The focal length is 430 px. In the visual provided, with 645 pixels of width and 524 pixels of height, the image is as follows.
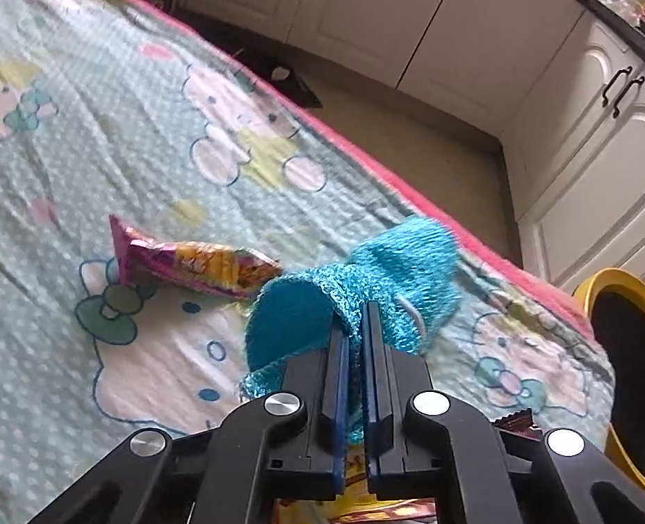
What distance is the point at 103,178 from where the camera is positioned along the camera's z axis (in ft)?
0.674

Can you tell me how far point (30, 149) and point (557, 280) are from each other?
0.963 m

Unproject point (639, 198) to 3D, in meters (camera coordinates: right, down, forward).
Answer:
(0.608, -0.108, 0.653)

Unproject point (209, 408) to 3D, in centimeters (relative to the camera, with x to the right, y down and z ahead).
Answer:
(-4.7, 6.1, 16.6)

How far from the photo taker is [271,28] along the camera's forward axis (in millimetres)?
1284

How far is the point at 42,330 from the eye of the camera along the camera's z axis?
0.155 metres

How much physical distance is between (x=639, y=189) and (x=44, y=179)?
0.901 meters

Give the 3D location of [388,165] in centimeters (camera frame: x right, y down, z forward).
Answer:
(19.8, -29.1, 126.5)

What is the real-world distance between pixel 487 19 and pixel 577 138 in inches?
19.28

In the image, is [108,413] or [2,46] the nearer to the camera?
[108,413]

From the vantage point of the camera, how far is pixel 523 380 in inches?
8.85

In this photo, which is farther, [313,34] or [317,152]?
[313,34]

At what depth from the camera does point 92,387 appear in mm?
152

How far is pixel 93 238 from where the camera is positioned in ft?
0.613

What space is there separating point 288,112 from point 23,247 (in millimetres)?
199

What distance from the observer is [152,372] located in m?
0.166

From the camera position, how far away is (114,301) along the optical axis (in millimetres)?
176

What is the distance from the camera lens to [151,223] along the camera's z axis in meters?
0.204

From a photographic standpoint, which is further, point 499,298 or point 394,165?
point 394,165

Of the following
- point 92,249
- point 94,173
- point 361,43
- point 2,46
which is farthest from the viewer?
point 361,43

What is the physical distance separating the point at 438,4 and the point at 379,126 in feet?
1.495

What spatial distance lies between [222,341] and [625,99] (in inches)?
39.84

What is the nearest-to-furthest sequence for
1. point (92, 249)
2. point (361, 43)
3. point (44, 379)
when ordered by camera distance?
point (44, 379) → point (92, 249) → point (361, 43)
